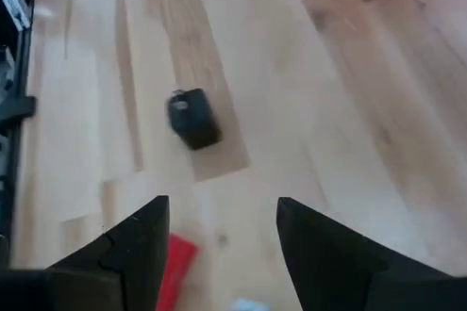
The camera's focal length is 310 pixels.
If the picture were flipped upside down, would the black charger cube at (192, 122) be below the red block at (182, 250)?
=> yes
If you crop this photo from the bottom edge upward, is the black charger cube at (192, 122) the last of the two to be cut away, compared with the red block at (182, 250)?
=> yes
